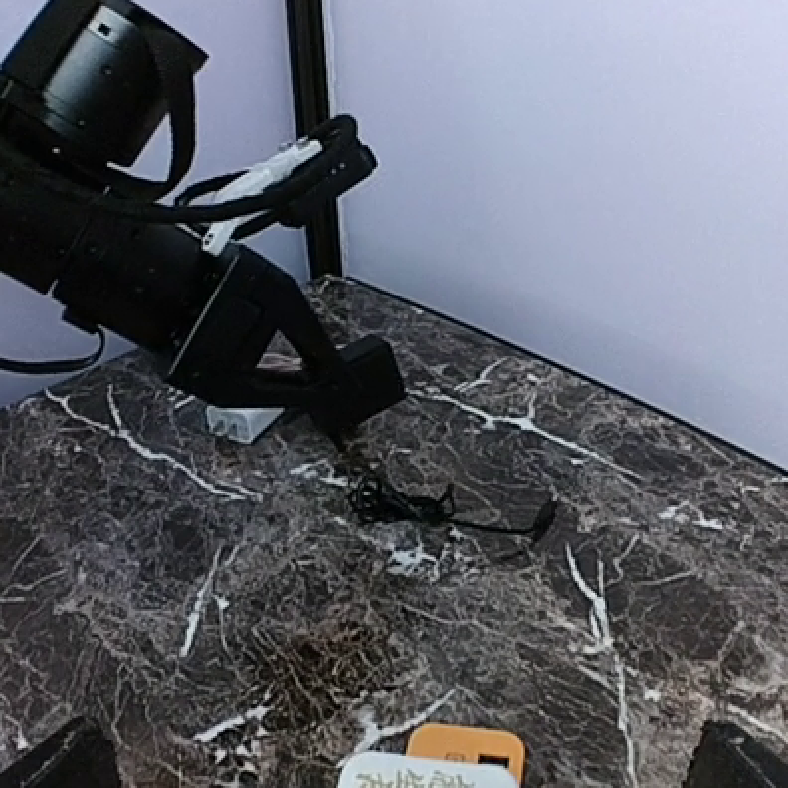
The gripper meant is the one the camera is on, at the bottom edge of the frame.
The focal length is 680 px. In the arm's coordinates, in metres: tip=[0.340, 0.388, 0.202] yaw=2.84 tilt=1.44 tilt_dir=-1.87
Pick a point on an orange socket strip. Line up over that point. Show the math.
Orange socket strip: at (436, 741)
Going straight down, the gripper lands: below the picture
Gap right in the picture ~ 0.008 m
Gap up in the picture ~ 0.099 m
Picture right, in the arm's axes = (cos(yaw), sin(yaw)) = (cos(2.84), sin(2.84)) = (-0.955, 0.297)
Picture up, in the arm's axes = (-sin(yaw), cos(yaw)) = (-0.297, -0.955)
Move = gap right * picture right + gap up * picture up = 0.008 * (-0.955, 0.297) + 0.099 * (-0.297, -0.955) = (-0.037, -0.092) m
Target = tip + move = (0.340, 0.388) + (-0.037, -0.092) = (0.303, 0.296) m
Distance to move = sqrt((-0.037)**2 + (-0.092)**2) = 0.099 m
Lined up before moving (within 0.02 m)? 0.099 >= 0.02, so no
